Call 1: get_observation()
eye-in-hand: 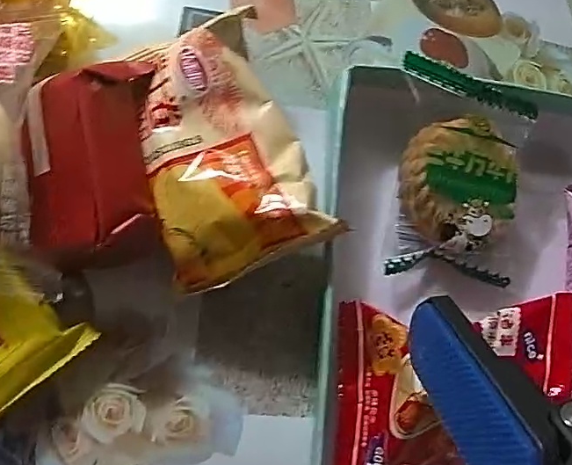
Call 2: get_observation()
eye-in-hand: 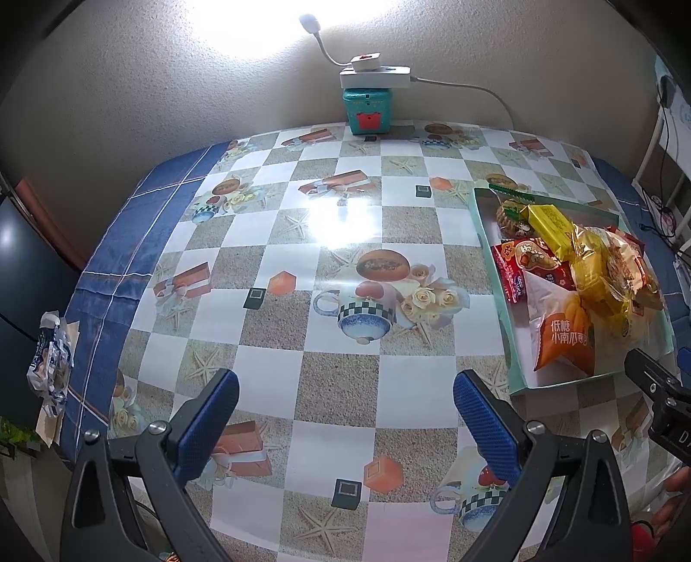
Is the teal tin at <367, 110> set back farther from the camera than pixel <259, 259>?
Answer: yes
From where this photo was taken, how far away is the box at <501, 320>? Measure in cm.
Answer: 21.2
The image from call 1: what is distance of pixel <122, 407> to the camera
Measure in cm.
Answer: 18.3
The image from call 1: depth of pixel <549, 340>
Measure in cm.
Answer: 18.1
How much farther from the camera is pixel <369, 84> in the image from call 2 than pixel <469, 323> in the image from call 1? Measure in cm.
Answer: 22.7
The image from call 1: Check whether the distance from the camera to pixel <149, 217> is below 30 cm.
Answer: yes
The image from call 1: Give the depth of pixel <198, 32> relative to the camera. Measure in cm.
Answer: 17.7
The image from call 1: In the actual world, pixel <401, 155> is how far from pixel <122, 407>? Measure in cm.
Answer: 14.8
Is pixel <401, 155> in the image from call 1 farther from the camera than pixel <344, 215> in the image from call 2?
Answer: no
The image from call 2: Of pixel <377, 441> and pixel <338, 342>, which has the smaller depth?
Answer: pixel <377, 441>
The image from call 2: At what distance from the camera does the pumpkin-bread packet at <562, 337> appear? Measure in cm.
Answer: 15.5
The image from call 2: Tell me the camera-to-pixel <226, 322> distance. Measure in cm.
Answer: 25.4
